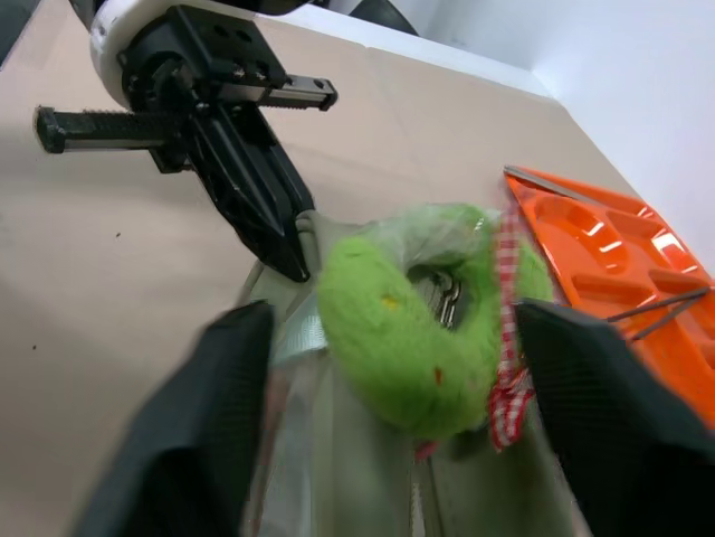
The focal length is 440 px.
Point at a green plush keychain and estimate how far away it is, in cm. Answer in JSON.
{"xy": [426, 375], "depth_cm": 8.4}
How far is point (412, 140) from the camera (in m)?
0.518
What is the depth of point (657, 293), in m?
0.442
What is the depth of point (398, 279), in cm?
9.3
